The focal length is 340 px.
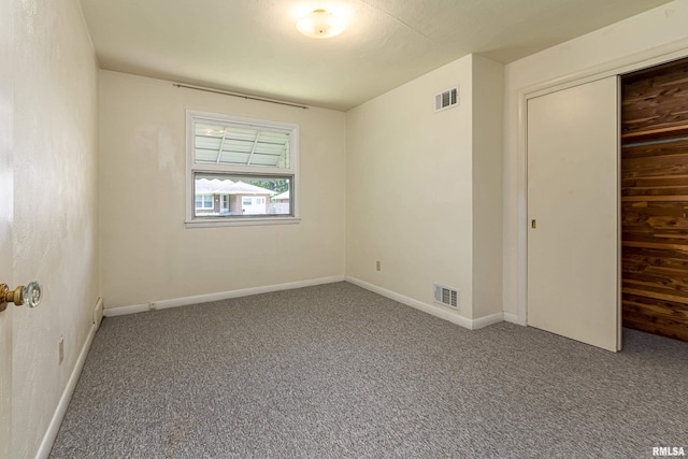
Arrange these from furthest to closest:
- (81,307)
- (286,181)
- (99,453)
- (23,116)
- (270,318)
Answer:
1. (286,181)
2. (270,318)
3. (81,307)
4. (99,453)
5. (23,116)

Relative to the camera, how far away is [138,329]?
305 cm

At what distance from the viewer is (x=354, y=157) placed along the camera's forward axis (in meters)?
4.72

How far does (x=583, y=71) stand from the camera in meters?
2.68

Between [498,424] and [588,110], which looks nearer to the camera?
[498,424]

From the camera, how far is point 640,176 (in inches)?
117

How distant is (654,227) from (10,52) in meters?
4.20

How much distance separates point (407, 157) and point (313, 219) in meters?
1.62

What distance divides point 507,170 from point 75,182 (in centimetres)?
353

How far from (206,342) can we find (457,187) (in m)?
2.60

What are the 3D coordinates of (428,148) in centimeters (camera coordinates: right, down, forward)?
(87, -83, 348)

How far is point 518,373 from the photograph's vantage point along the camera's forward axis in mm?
2238

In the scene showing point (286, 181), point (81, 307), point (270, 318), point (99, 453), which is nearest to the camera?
point (99, 453)

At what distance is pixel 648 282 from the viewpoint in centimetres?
298

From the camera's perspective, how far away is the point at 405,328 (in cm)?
308

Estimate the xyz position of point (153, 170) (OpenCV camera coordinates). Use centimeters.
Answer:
(-205, -64, 362)

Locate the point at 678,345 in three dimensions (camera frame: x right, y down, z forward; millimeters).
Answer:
(2672, 926, 2688)

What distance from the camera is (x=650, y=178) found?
2.90 m

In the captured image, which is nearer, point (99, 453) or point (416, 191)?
point (99, 453)

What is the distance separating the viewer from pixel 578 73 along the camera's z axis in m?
2.71

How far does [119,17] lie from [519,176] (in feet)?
11.4

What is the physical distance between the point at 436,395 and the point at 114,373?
2.09 metres

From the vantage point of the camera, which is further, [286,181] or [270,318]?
[286,181]
